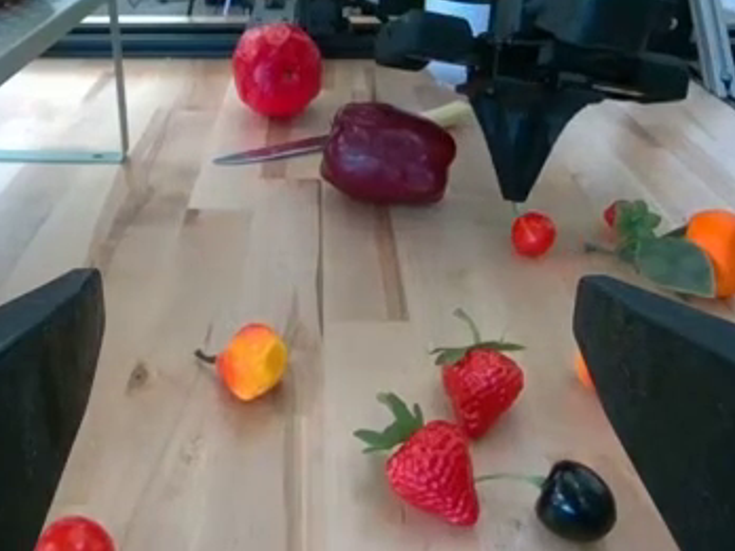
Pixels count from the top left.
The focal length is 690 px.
Question: How far forward of the tool tip is the strawberry at (431, 482), along the tool axis? Use cm.
Answer: 9.0 centimetres forward.

Question: For alignment with the strawberry at (431, 482), how should the TCP move sideways and vertically in the tool frame? Use cm.
Answer: Jog 4.2 centimetres right and 12.3 centimetres down.

